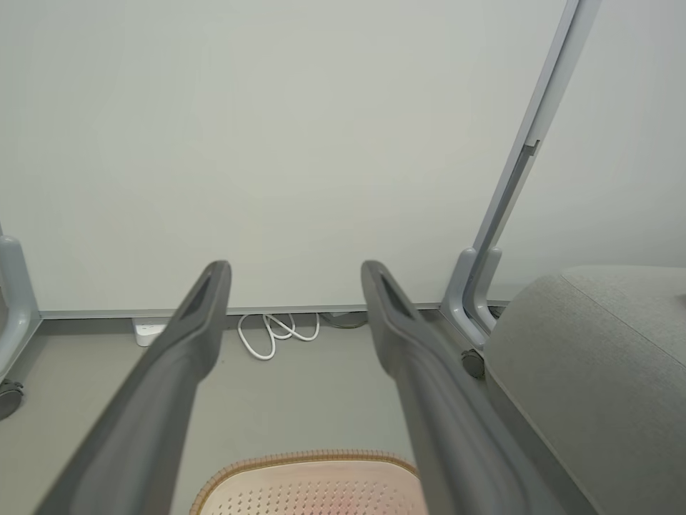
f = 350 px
Operator: What's the depth of the spot at pixel (174, 199) in this frame?
A: 597 mm
B: 1044 mm
Robot: A
Operator: the depth at the spot at pixel (45, 368)?
A: 610 mm
B: 1054 mm
Robot: A
Operator: How distant is the spot at pixel (295, 164) from the spot at pixel (316, 213)?
A: 109 mm
B: 35 mm
C: 51 mm
D: 74 mm
Robot: A
Operator: How far away from the viewer does the spot at pixel (321, 242) sit?
A: 344 mm
B: 735 mm
Robot: B
Operator: depth of the spot at pixel (258, 200)
A: 646 mm
B: 358 mm
C: 2101 mm
D: 1165 mm
Robot: A
Operator: Need the closer of the spot at pixel (295, 164) and the spot at pixel (637, 350) to the camera.
A: the spot at pixel (637, 350)
B: the spot at pixel (295, 164)
Robot: A
